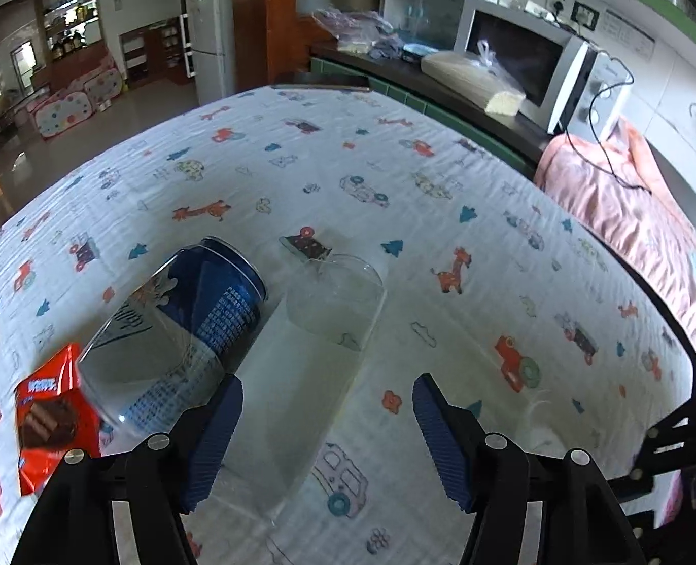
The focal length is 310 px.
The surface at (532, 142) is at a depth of four hundred eighty-one millimetres.
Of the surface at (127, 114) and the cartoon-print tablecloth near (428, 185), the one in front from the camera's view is the cartoon-print tablecloth near (428, 185).
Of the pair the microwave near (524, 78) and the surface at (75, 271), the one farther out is the microwave near (524, 78).
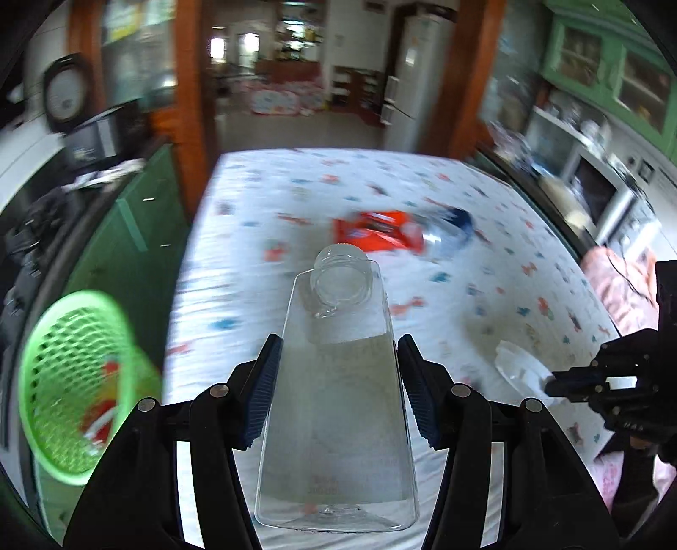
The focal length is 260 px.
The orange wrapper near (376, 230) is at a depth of three hundred thirty-two millimetres.
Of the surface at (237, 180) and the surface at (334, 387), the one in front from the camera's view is the surface at (334, 387).
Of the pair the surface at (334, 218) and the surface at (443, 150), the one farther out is the surface at (443, 150).
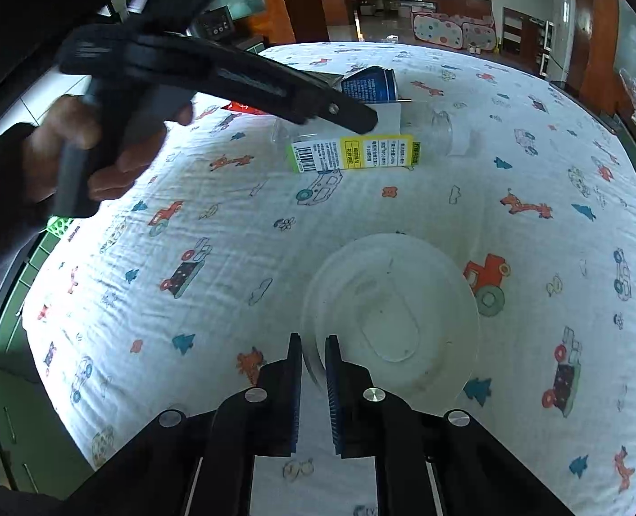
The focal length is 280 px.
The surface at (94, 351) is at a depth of one hundred seventy-nine millimetres.
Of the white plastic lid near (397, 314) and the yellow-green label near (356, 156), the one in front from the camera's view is the white plastic lid.
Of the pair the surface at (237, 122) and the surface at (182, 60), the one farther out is the surface at (237, 122).
